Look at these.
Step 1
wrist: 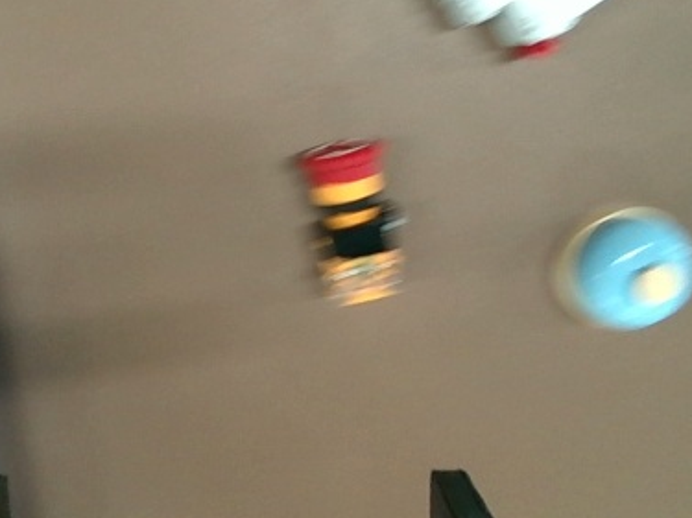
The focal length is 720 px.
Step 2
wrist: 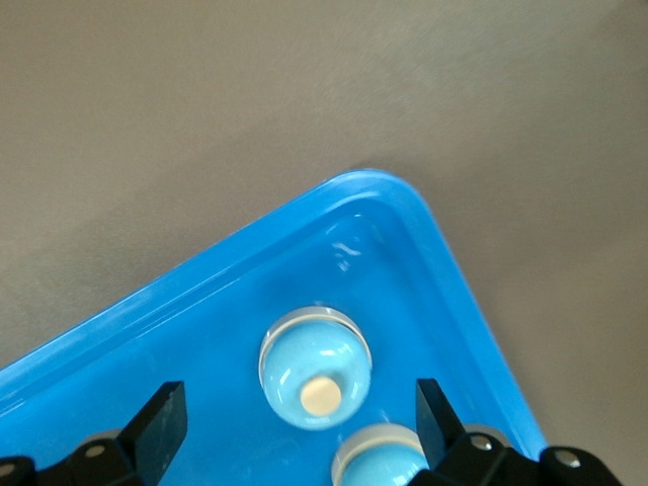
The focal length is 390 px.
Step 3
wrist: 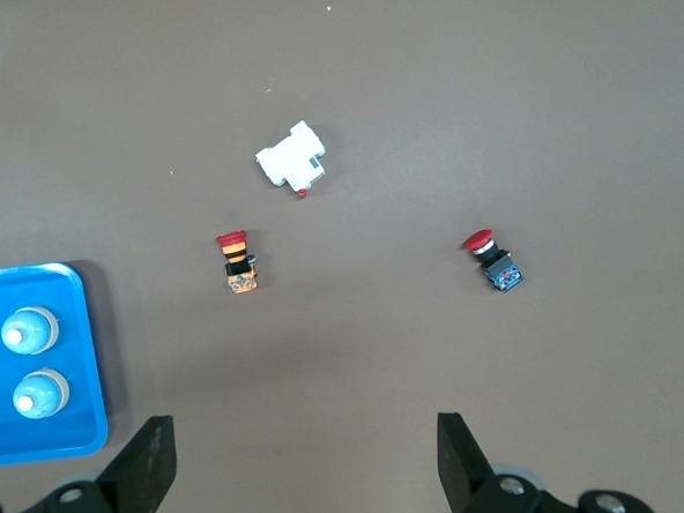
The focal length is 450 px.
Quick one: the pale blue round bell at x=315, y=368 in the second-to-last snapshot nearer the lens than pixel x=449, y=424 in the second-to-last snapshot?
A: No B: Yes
A
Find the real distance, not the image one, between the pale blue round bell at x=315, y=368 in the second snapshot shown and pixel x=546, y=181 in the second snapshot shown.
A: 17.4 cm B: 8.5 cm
A
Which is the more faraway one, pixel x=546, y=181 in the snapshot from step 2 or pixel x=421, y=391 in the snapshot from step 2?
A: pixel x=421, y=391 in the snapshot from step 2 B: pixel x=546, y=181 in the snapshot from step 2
B
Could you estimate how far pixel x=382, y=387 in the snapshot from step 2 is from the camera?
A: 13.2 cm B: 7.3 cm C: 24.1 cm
C
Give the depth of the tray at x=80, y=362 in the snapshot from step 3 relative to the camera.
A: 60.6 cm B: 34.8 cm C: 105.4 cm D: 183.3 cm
A
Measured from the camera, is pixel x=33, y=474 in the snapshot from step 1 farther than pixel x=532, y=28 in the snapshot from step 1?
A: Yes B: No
A
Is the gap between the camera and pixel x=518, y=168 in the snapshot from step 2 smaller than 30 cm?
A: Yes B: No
A
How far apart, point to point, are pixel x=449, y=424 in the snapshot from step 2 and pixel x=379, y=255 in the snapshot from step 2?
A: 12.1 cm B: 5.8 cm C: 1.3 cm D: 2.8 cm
A
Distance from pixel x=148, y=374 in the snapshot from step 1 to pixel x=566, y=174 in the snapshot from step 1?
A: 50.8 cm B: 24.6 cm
B
